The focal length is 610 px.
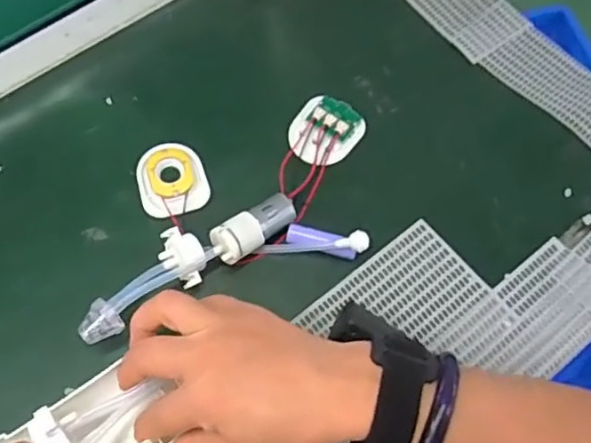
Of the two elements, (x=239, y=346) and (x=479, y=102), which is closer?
(x=239, y=346)

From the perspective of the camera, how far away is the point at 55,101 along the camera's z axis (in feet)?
1.517

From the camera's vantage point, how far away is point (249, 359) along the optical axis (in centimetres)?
32.1

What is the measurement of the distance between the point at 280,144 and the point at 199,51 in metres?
0.106

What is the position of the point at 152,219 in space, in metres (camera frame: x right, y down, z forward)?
(-0.105, -0.001, 0.435)

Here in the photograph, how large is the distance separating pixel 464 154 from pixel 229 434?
0.935ft

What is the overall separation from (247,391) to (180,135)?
0.229 meters

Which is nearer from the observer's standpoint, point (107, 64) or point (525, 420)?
point (525, 420)

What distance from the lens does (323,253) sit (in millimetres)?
431

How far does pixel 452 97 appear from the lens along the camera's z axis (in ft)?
1.624

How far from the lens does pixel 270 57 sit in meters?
0.505

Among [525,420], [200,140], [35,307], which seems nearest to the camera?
[525,420]

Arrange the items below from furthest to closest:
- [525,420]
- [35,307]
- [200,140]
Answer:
[200,140] > [35,307] > [525,420]

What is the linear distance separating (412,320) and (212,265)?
0.141 m

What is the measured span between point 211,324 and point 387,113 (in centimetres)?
24.1

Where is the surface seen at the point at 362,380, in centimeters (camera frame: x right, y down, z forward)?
(3.3, 8.1, 31.3)

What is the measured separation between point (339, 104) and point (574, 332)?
233mm

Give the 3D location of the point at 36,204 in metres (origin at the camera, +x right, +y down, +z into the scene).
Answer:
(-0.191, -0.012, 0.435)

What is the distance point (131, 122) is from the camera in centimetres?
46.8

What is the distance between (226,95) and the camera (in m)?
0.486

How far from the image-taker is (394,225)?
450 millimetres

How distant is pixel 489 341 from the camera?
417 mm

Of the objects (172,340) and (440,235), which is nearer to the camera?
(172,340)
